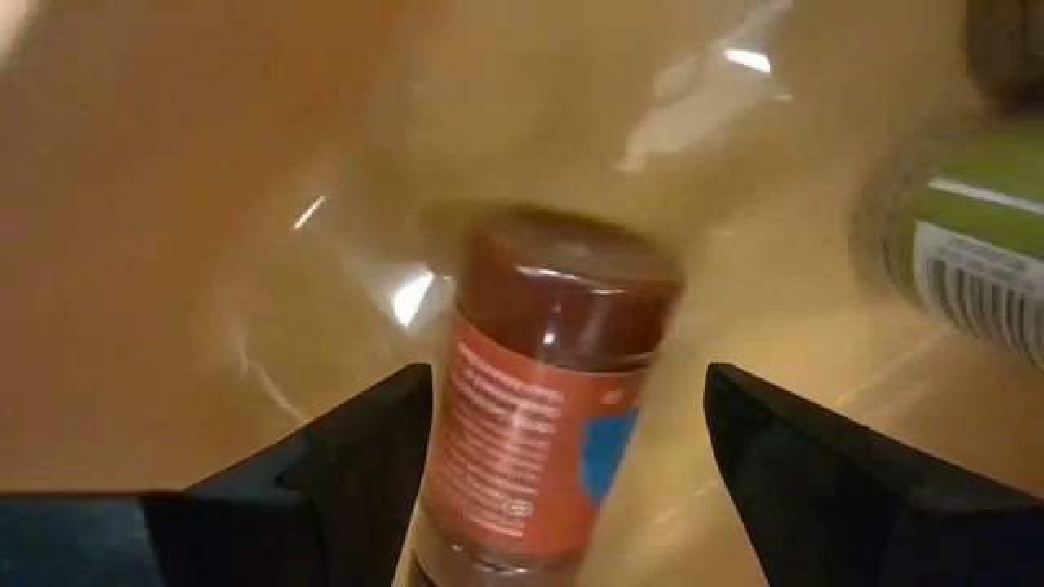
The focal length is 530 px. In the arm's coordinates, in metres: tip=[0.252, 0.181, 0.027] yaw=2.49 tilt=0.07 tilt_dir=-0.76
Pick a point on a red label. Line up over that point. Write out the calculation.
Red label: pixel (539, 408)
Where the gripper would land: (574, 390)
Error right in the image ≈ -0.006 m
Error up in the image ≈ 0.004 m
Image right, in the arm's axes = (cos(yaw), sin(yaw)) = (cos(2.49), sin(2.49)) = (-0.795, 0.606)
Image up, in the arm's axes = (-sin(yaw), cos(yaw)) = (-0.606, -0.795)
Move = error right × image right + error up × image up = -0.006 × (-0.795, 0.606) + 0.004 × (-0.606, -0.795) = (0.002, -0.007) m
Goal = tip + move = (0.252, 0.181) + (0.002, -0.007) = (0.254, 0.174) m
Distance to move = √(0.002² + (-0.007)²) = 0.007 m
Already lined up (within 0.02 m)? 0.007 < 0.02, so yes
